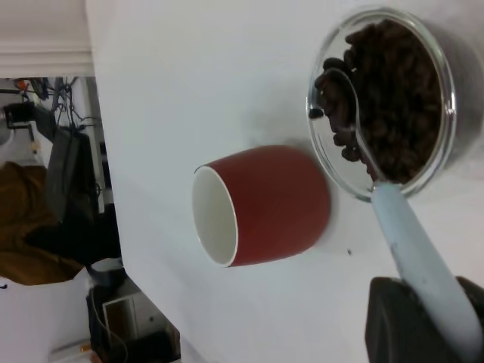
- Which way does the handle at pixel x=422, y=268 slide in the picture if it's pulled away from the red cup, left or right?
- right
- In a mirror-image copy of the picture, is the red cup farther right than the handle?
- yes
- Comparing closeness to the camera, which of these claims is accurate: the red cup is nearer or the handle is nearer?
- the handle is nearer
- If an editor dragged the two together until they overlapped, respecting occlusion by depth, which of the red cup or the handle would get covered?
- the red cup
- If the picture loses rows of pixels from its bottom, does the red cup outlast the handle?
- yes
